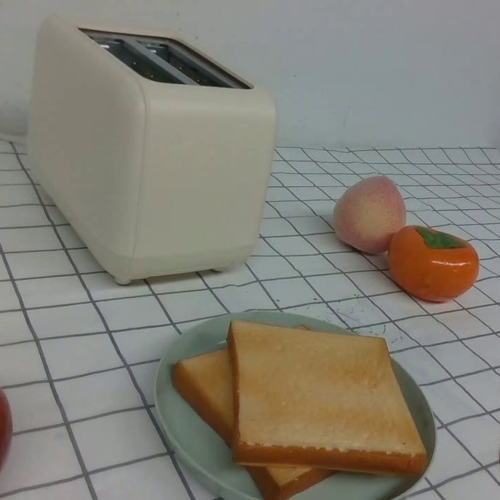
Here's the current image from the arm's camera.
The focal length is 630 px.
grip width for the toast at x=323, y=415 (inches):
4.4
range to the plate (inches):
14.5
